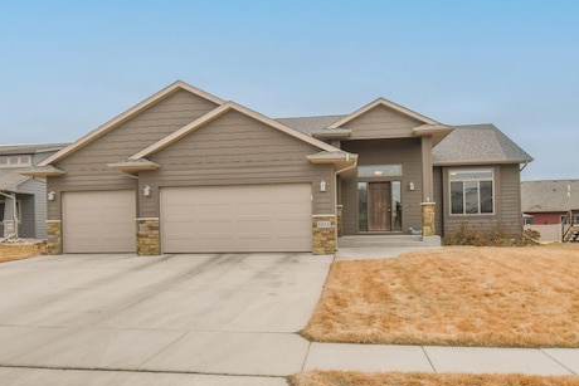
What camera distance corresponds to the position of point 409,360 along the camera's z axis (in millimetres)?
4213

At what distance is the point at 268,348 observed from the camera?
15.2ft

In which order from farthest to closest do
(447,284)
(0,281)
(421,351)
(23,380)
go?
(0,281)
(447,284)
(421,351)
(23,380)

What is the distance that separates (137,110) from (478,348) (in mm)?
13779

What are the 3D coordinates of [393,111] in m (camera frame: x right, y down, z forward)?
(3.97, -3.10, 15.85)

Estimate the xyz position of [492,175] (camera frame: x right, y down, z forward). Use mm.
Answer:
(8700, -722, 17638)

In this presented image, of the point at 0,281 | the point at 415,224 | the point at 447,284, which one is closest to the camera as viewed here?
the point at 447,284

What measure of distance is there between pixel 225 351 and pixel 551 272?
6761 mm

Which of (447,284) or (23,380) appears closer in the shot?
(23,380)

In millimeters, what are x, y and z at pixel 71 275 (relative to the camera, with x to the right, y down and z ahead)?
(-5403, 2061, 9768)

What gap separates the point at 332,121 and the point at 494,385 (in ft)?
54.2

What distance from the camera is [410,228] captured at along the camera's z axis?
54.0ft

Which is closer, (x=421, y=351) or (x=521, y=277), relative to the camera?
(x=421, y=351)

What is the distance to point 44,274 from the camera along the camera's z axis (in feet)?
32.8

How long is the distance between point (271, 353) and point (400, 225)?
43.5 feet

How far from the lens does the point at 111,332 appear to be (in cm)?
525

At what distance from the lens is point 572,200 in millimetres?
40744

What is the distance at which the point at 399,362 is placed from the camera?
4.13 meters

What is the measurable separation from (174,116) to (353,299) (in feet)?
35.8

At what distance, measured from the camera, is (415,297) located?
692 centimetres

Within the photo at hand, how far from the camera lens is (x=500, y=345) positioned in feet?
15.5

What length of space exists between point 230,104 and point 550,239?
23284mm

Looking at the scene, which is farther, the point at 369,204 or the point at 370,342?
the point at 369,204
